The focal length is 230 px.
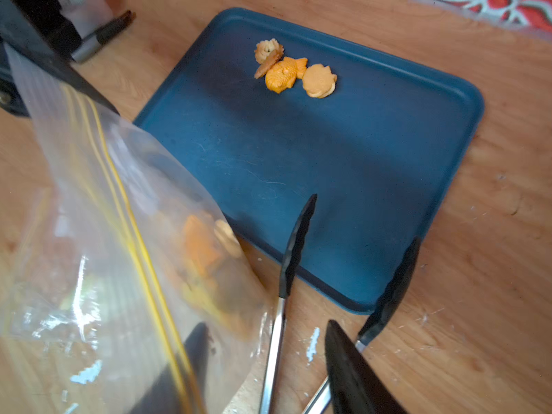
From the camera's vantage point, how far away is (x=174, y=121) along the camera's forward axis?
32.2 cm

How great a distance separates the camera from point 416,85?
0.284 m

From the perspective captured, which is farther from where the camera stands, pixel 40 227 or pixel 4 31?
pixel 40 227

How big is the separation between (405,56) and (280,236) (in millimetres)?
268

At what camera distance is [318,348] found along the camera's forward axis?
3.09 inches

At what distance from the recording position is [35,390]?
0.252 metres

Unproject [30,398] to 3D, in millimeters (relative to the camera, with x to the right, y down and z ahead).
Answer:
(-272, 198, 250)

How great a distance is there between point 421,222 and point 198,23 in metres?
0.432

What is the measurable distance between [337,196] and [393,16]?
26.3 cm

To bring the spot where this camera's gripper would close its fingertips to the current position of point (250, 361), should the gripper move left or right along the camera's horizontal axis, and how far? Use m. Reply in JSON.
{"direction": "left", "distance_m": 0.022}

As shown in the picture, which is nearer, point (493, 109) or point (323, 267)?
point (323, 267)

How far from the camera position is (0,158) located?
36.3 cm

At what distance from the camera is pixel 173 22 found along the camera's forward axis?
390 mm

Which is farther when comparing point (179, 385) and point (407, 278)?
point (407, 278)

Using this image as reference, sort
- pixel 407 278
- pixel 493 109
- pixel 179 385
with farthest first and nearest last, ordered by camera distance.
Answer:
1. pixel 493 109
2. pixel 407 278
3. pixel 179 385

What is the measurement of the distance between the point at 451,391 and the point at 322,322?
0.369ft

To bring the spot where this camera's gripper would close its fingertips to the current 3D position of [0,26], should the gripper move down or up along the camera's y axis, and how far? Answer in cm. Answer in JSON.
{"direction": "up", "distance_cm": 13.1}

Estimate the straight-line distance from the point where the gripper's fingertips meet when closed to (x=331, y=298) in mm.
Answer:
143

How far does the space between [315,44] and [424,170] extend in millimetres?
217

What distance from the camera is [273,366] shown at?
210 mm

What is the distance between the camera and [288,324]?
0.772ft

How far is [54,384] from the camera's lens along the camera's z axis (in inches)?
9.86

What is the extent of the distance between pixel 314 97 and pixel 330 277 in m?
0.202

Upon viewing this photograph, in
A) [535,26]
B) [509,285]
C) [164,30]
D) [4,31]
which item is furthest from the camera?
[164,30]

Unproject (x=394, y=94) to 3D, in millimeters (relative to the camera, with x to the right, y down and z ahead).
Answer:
(143, -128, 285)

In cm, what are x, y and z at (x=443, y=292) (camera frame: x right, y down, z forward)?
(15.6, 7.5, 22.4)

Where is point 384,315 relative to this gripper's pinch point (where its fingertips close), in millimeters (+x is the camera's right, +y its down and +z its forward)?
(87, 30, 89)
